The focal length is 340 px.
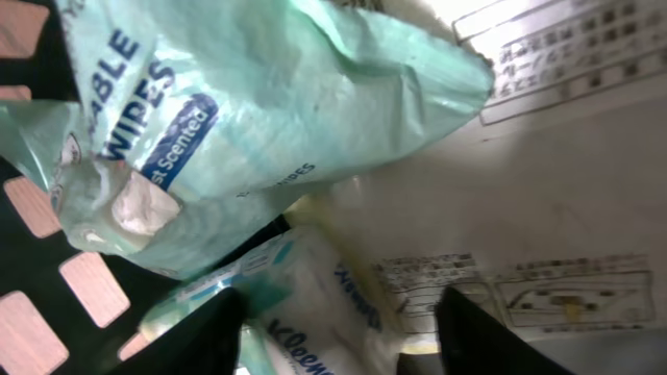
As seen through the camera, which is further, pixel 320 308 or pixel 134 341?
pixel 134 341

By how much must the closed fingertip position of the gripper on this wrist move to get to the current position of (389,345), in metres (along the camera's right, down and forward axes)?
(0.017, 0.013, 0.004)

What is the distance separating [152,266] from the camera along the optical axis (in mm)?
96

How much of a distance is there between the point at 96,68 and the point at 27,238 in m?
0.09

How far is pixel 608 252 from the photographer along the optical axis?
0.07m

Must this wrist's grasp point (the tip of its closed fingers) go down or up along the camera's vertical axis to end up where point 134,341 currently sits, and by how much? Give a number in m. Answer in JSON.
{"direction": "down", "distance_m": 0.021}

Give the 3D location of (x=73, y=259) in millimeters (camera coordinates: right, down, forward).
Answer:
(-86, 23, 109)

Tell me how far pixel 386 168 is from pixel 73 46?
59mm

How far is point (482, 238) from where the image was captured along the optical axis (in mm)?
77

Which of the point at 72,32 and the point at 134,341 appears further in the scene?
the point at 134,341

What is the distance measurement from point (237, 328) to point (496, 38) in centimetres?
9.0

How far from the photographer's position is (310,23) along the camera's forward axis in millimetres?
49

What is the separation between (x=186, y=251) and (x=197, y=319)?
0.064 ft

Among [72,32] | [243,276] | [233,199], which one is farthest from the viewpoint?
[243,276]

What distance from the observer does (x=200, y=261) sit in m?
0.10

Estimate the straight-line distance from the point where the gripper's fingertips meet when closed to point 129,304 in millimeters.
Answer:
79

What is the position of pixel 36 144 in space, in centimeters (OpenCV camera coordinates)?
(-8.4, -1.2, 9.4)

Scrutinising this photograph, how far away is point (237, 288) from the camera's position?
93mm

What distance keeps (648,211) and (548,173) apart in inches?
0.76

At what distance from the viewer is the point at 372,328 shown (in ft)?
0.31

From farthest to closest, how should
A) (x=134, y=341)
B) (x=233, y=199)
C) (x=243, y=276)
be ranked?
(x=134, y=341) > (x=243, y=276) > (x=233, y=199)

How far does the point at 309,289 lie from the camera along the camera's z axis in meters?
0.08

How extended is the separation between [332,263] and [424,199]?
31 mm

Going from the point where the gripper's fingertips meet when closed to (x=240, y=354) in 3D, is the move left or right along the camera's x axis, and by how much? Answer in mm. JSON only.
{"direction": "left", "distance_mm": 26}

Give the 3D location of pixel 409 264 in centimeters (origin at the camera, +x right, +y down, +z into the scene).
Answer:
(1.9, 2.0, 8.8)

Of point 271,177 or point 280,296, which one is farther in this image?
point 280,296

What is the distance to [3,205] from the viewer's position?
0.10 metres
